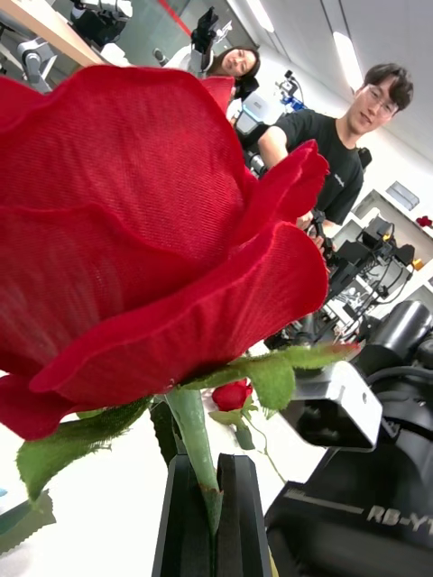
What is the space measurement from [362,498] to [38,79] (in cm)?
389.8

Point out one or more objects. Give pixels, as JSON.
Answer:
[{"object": "big bloom", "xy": [135, 253]}]

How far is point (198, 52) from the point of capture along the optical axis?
1873mm

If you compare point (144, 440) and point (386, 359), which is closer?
point (386, 359)

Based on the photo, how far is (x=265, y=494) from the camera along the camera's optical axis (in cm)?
58.8

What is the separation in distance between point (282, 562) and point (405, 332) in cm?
18.3

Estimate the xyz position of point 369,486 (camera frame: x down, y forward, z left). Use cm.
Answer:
(10.1, 17.9, -7.9)

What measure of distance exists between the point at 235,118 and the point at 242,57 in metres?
0.326

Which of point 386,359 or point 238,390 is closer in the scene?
point 386,359

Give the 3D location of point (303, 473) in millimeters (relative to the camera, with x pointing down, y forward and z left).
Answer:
(377, 714, -181)

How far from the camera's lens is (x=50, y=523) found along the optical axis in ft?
1.138

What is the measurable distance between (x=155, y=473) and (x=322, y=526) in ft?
1.221

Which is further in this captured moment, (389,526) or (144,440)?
(144,440)

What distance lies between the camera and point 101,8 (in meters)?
2.487

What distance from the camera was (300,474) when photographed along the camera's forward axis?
27.92 inches

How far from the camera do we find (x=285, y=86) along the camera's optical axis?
6.530ft

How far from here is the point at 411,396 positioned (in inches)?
8.68

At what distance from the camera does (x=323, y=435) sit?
0.178 metres
